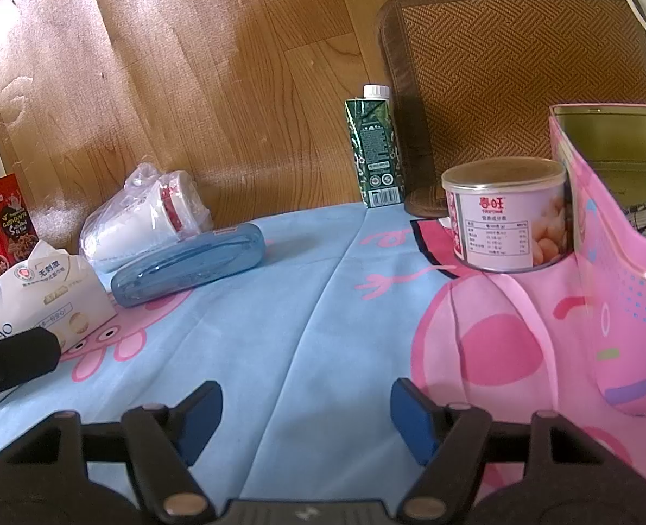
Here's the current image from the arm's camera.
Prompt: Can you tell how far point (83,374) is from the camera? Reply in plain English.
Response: About 23.9 cm from the camera.

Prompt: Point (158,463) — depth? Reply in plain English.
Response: Close to 6.3 cm.

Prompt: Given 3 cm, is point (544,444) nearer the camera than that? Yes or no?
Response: no

